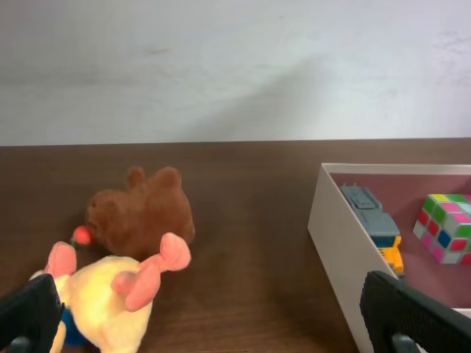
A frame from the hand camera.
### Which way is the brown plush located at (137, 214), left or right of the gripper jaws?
left

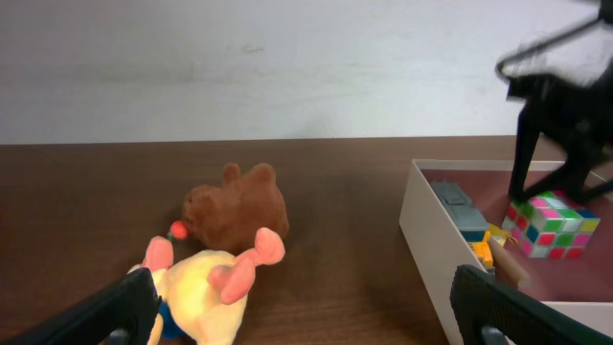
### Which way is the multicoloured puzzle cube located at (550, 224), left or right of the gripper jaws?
right

